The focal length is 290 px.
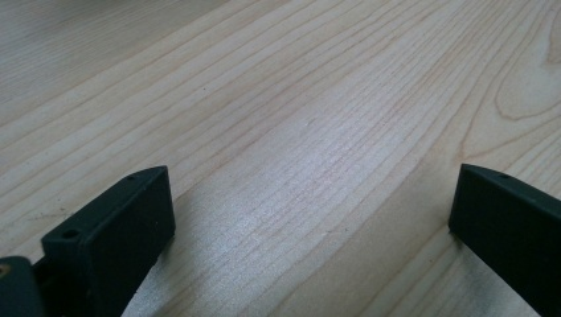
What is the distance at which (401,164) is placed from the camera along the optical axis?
119 millimetres

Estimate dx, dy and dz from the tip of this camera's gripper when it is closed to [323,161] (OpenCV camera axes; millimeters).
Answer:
(8, -6, 6)

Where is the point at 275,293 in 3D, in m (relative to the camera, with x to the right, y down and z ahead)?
(-0.002, 0.046, 0.097)

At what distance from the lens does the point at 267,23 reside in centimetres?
16.2

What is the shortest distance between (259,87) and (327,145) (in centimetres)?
4.5

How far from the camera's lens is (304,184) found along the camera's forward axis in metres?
0.115

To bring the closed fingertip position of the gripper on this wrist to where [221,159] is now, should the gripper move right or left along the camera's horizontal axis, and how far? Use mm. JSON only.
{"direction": "left", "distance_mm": 34}

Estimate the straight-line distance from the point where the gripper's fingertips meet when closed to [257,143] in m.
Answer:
0.026

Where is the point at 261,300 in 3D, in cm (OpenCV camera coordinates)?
(-0.7, 4.8, 9.6)

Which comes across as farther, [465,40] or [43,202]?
[465,40]

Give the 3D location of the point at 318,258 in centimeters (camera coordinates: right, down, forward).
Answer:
(1.3, 3.6, 10.3)

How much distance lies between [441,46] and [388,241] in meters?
0.112

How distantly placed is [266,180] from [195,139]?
1.43 inches

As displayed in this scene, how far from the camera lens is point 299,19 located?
164mm

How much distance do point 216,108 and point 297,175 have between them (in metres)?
0.050

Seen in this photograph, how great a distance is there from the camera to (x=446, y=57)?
0.489ft

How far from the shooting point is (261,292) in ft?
0.320

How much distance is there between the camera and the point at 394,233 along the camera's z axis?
0.351 ft

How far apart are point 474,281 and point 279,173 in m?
0.078

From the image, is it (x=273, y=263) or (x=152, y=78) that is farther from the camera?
(x=152, y=78)

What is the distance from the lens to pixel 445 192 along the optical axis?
11.4 cm

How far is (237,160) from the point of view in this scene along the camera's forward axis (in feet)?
0.395

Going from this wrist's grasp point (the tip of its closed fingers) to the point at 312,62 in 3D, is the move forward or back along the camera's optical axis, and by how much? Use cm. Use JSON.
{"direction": "forward", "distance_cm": 3.4}

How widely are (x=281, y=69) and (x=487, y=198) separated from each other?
0.105 m
